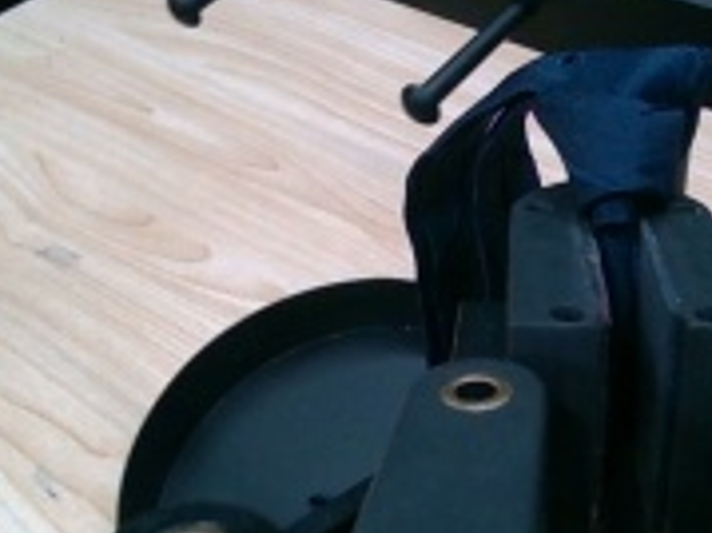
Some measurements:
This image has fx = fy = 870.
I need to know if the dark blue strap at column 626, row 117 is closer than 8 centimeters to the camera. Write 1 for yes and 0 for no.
0
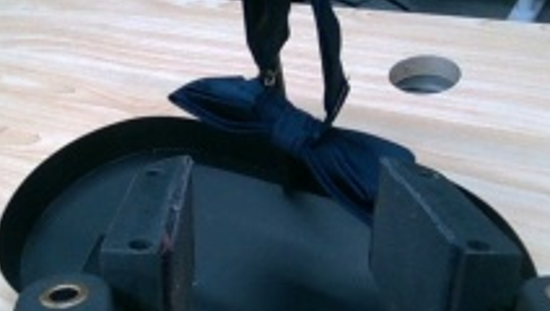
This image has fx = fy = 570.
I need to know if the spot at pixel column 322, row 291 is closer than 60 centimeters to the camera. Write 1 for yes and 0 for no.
1
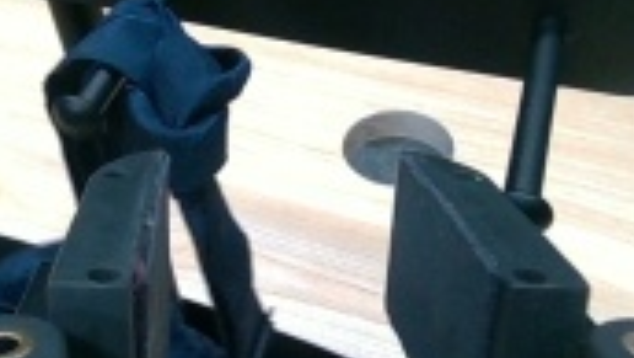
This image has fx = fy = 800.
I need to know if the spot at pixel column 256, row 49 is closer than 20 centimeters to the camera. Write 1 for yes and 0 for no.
0
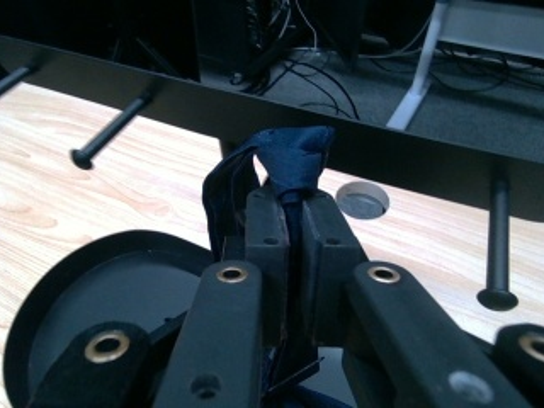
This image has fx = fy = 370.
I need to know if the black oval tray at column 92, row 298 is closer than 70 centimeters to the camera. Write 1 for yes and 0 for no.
1
